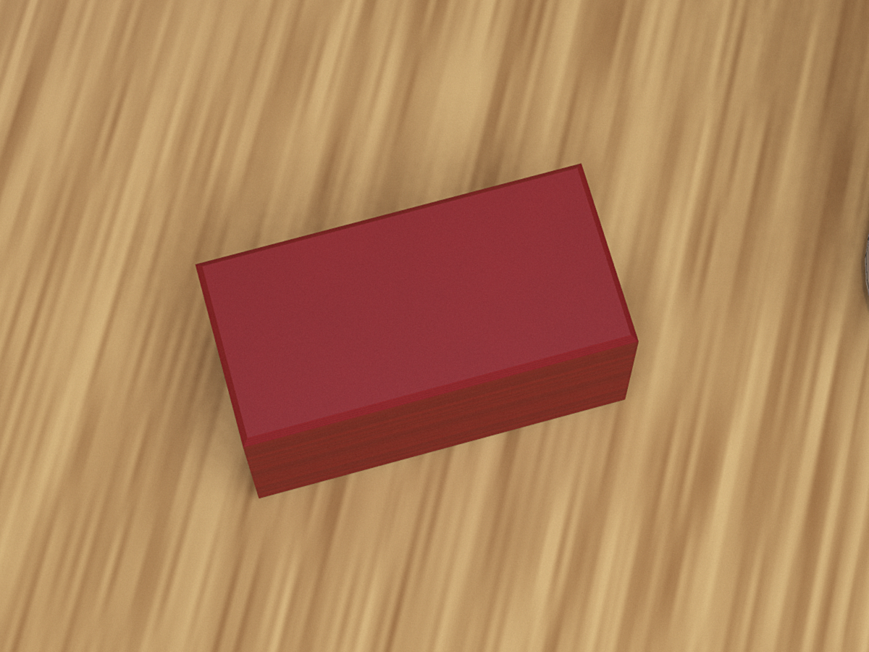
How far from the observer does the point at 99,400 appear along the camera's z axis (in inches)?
19.70

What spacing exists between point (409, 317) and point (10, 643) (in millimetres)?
107

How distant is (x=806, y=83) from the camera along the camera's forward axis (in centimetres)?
52.2

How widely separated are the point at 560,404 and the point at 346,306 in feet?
0.18

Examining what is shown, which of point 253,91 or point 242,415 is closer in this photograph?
point 242,415

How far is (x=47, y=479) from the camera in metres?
0.49

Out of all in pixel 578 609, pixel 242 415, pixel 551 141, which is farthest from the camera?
pixel 551 141

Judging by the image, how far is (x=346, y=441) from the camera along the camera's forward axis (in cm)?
47.1

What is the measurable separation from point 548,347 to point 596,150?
73mm

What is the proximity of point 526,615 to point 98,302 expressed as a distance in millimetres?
113

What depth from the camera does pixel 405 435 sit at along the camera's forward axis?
1.567 feet

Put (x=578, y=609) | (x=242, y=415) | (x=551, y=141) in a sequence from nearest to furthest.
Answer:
1. (x=242, y=415)
2. (x=578, y=609)
3. (x=551, y=141)

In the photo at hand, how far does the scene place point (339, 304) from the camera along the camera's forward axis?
0.46m

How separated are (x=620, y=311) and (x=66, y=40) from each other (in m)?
0.15

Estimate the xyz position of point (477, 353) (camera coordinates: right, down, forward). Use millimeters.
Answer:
(8, 5, 460)

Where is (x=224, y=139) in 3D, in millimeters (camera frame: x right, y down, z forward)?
(-45, -40, 519)

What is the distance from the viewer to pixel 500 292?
0.46 meters

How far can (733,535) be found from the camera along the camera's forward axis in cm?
49.0

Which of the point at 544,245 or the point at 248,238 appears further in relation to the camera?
the point at 248,238

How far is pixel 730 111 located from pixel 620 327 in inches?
3.18

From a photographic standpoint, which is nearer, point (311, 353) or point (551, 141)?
point (311, 353)

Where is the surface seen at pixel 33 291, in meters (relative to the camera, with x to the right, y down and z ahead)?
(-0.085, -0.007, 0.508)

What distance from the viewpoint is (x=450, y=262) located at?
46.6 cm
